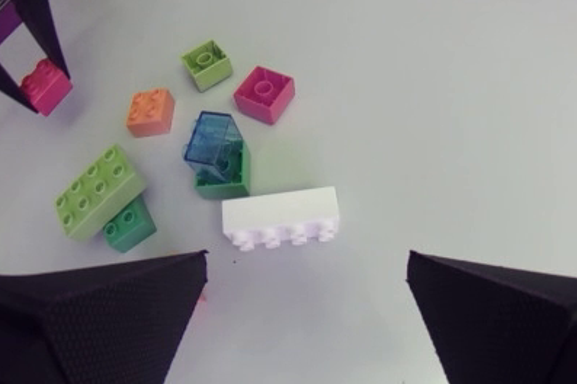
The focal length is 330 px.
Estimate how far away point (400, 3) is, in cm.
29.6
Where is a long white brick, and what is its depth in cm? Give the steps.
Pixel: (282, 216)
Endpoints: (223, 226), (339, 212)
Span in the image = sqrt((339 - 223)**2 + (226 - 212)**2) = 117 px
Real span ~ 6.3 cm
Depth = focal length * real span / span in the image = 330 * 6.3 / 117 = 17.8 cm
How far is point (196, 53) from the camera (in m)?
0.25
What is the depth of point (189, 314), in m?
0.10
